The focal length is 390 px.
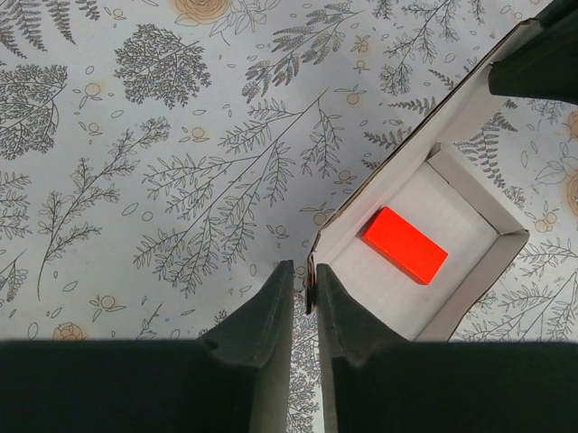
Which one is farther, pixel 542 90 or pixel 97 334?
pixel 97 334

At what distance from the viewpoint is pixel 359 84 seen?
0.271 metres

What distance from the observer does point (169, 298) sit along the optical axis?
23.7 cm

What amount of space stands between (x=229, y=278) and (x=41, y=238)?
0.113 meters

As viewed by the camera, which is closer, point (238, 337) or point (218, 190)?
point (238, 337)

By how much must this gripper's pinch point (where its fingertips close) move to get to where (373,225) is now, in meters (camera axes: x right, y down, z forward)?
(0.045, -0.015, 0.089)

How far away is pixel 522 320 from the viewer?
0.817 feet

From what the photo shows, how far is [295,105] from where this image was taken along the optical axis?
26.4cm

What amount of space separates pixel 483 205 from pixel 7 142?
30.5cm

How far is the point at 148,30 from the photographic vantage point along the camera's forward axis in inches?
10.50

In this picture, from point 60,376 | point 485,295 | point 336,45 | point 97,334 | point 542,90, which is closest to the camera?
point 60,376

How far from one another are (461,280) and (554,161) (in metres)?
0.117

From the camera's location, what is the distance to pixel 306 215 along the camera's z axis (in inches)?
9.90

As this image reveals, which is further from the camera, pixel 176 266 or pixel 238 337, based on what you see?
pixel 176 266

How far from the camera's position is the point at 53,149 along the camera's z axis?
0.248 m

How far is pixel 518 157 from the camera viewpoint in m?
0.270

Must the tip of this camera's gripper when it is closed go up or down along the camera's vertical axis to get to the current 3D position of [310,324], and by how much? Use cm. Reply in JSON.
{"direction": "down", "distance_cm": 4.7}

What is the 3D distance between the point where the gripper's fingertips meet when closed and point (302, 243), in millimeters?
99

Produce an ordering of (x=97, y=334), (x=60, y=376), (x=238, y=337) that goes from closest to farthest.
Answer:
(x=60, y=376) → (x=238, y=337) → (x=97, y=334)

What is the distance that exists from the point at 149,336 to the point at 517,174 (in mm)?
268

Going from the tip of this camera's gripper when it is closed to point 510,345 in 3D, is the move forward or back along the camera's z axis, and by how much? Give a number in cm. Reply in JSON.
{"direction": "back", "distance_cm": 11.6}

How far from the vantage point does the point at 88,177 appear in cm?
24.6

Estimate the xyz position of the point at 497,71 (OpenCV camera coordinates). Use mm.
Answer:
(87, -61, 156)

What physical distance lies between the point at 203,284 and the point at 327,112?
14.0 centimetres

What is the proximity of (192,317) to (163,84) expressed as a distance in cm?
15.2

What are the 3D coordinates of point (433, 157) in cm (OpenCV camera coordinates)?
(9.6, -4.0, 25.4)

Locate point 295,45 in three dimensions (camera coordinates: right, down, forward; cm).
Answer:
(0.5, -12.0, 27.3)
